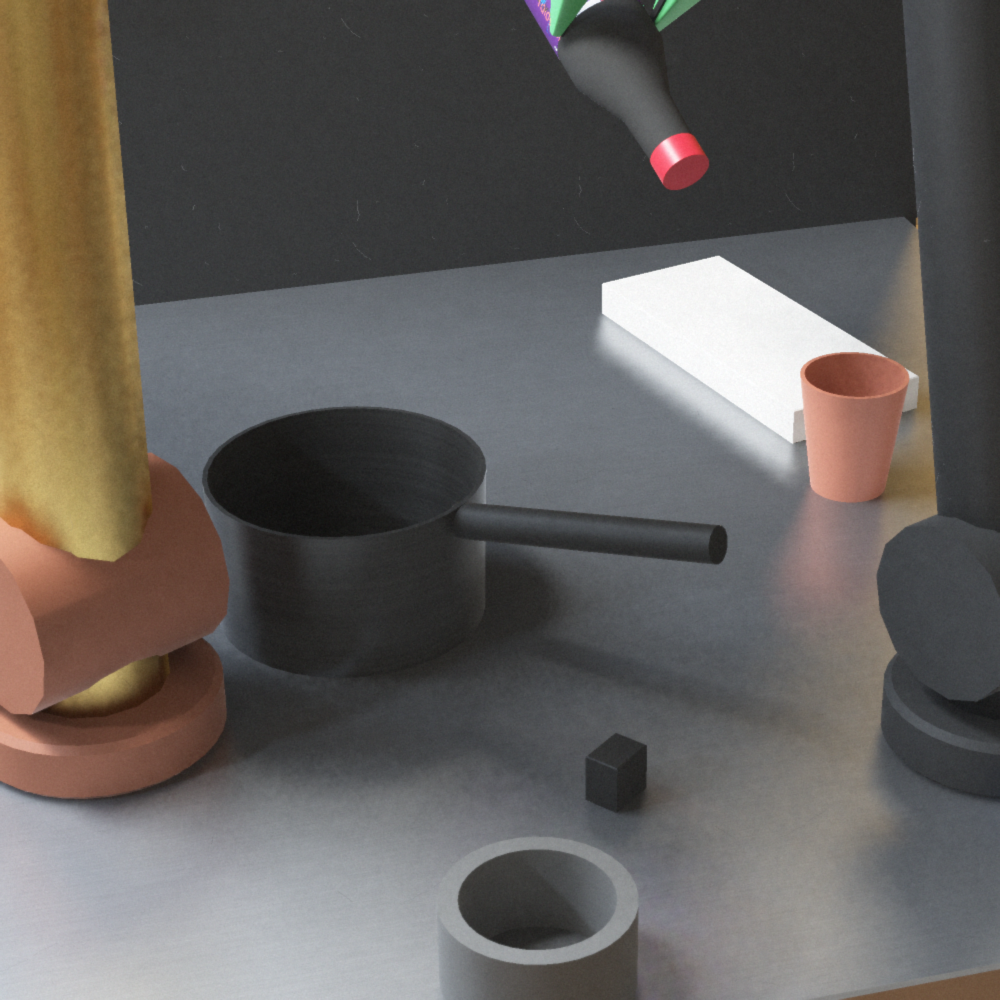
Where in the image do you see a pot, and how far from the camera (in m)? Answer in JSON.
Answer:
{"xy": [390, 574], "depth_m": 1.331}

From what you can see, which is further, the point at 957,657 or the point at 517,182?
the point at 517,182

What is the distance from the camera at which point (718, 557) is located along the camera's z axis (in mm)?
1261

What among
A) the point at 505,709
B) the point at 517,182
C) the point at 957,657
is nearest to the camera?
the point at 957,657

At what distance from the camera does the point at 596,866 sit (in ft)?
3.69

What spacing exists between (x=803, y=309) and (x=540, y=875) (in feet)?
2.36

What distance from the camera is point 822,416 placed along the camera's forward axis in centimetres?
150.6

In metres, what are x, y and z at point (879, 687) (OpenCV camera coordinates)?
(0.220, 0.109, 1.341)

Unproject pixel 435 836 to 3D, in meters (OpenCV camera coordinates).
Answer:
(-0.034, 0.178, 1.224)

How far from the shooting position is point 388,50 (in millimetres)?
1793

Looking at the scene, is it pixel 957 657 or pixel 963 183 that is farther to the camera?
pixel 957 657

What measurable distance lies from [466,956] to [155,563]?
0.968ft

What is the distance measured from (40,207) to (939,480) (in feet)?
1.59

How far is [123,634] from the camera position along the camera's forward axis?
1234 mm

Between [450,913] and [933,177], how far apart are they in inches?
17.06

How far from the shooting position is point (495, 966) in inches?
41.95

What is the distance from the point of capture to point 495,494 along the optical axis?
1554 millimetres

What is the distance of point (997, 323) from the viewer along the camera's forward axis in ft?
3.81
